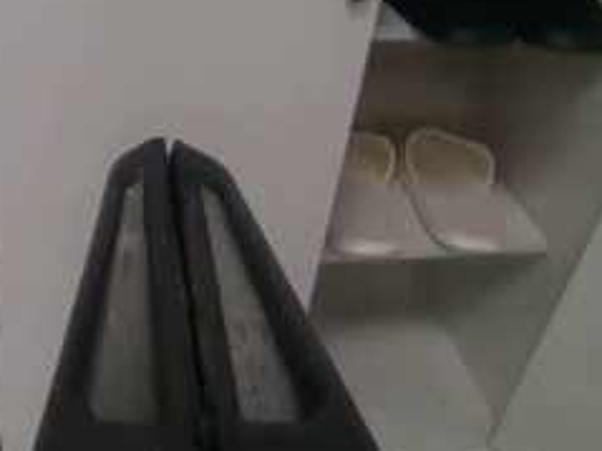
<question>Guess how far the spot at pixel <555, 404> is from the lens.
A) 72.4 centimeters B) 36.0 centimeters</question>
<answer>A)</answer>
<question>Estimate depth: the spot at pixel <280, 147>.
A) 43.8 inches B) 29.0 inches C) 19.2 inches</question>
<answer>C)</answer>
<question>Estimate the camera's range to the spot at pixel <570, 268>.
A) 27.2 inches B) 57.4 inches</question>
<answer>A)</answer>
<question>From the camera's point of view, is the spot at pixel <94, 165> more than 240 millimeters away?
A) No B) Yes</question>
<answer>B)</answer>
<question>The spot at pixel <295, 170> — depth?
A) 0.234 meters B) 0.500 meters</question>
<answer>B)</answer>
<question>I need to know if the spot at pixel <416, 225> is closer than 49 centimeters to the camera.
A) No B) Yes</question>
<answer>A)</answer>
